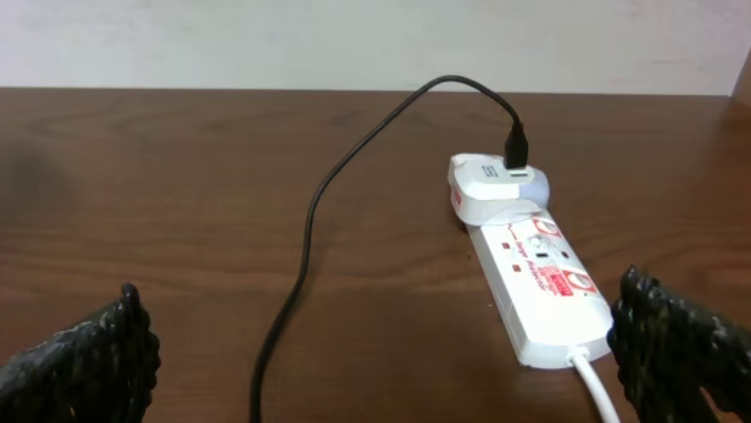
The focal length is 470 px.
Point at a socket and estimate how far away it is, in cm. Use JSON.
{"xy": [540, 282], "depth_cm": 29.6}
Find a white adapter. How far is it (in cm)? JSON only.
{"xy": [492, 182], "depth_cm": 33.9}
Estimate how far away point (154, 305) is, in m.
0.303
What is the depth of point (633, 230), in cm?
38.7
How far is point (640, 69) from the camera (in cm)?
62.9
